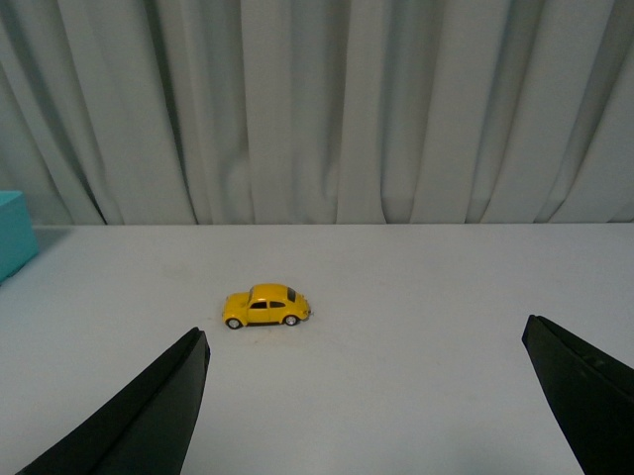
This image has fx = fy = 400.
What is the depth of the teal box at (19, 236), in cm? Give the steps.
True span ≈ 11.4 cm
Edge pixels: (19, 192), (19, 268)
Span in pixels = 268 - 192 = 76 px
Distance from the camera = focal length * true span / span in pixels = 400 * 11.4 / 76 = 60.0 cm
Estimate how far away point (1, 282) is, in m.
0.56
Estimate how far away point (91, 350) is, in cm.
44.6
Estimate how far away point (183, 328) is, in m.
0.47
